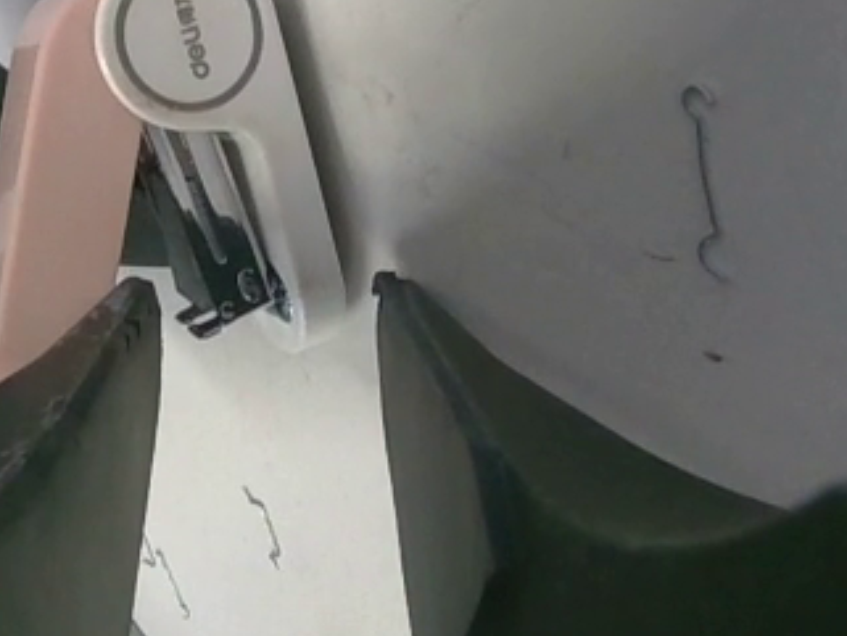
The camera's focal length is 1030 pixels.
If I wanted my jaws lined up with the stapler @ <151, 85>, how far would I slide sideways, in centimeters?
left by 1.6 centimeters

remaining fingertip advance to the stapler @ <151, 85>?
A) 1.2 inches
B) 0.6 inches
B

